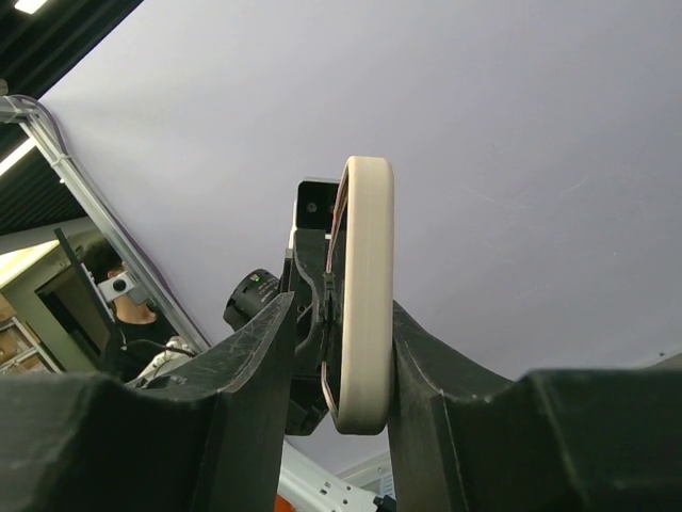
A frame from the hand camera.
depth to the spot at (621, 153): 25.1 inches.
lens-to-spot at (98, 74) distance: 27.3 inches.
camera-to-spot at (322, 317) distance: 7.9 inches.
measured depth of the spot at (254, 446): 3.2 inches.
